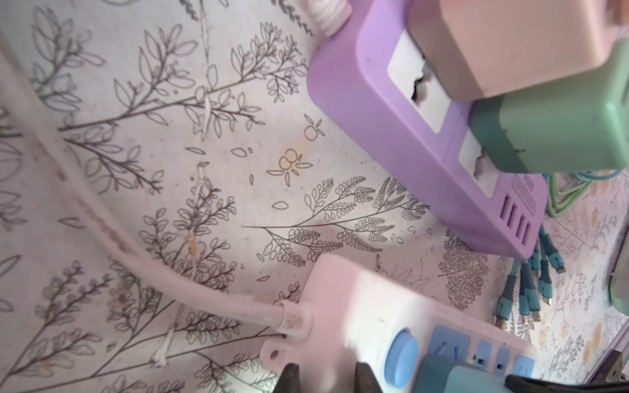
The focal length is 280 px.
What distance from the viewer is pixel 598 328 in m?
0.350

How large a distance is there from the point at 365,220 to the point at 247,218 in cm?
5.7

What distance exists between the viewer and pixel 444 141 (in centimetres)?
11.4

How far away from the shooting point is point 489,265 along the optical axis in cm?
19.4

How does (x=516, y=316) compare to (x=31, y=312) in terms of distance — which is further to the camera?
(x=516, y=316)

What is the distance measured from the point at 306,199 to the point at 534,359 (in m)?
0.194

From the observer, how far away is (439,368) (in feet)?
0.347

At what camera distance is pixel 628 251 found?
1.189 ft

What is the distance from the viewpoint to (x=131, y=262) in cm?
8.5

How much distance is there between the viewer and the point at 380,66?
95 mm

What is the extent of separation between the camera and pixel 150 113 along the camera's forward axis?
89mm

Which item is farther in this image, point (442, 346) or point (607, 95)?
point (442, 346)

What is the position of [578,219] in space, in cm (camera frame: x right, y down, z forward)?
(28.8, 2.3, 28.7)

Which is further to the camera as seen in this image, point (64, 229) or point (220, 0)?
point (220, 0)

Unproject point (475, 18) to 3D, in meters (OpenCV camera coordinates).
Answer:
(0.047, -0.048, 0.082)

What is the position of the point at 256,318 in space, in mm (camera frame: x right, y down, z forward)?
(-20, 40, 95)

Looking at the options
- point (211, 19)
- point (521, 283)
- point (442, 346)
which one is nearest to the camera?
point (211, 19)

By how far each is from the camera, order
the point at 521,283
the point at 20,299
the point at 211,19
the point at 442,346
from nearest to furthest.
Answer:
the point at 20,299 < the point at 211,19 < the point at 442,346 < the point at 521,283

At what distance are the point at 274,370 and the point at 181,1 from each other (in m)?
0.121

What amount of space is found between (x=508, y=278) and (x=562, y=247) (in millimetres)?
117

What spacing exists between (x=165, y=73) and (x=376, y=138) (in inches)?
3.05

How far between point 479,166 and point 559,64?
5.4 centimetres

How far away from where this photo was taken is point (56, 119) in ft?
0.256
